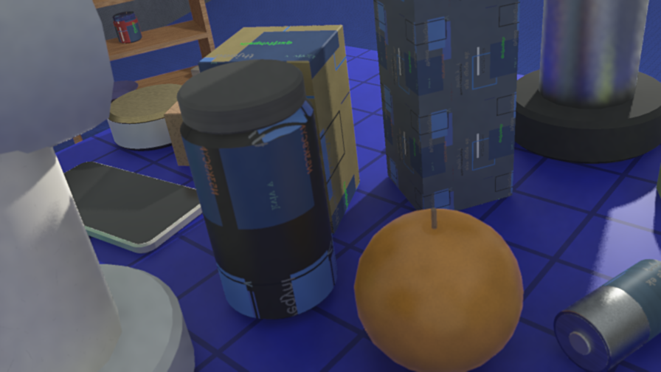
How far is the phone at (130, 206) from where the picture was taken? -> 46.8 cm.
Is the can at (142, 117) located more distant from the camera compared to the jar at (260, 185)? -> Yes.
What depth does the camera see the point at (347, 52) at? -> 73.4 cm.
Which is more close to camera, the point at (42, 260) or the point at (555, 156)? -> The point at (42, 260).
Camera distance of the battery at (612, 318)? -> 28.2 cm.
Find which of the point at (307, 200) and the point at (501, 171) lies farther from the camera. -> The point at (501, 171).
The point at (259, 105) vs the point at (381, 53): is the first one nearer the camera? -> Yes.
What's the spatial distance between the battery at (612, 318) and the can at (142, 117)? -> 41.9 cm.
